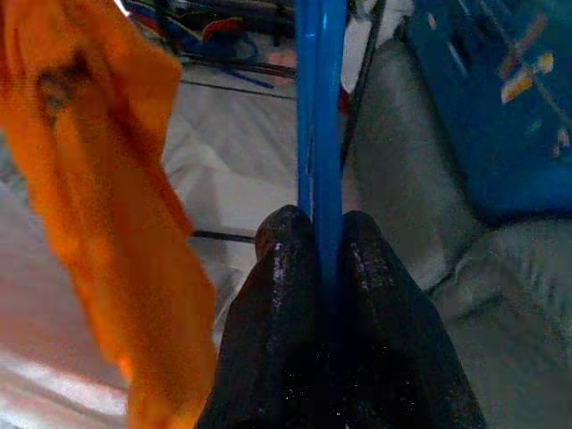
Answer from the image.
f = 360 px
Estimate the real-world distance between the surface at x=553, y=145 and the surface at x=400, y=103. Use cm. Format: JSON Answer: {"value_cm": 29.0}
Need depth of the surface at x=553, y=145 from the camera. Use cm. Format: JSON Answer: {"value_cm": 33.8}
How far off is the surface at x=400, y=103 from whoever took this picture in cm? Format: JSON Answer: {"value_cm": 59.6}
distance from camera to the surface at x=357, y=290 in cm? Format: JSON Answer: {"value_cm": 6.4}
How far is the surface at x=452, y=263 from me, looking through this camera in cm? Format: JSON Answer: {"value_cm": 42.3}
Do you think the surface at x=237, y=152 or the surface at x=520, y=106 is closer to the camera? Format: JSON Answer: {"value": "surface at x=520, y=106"}
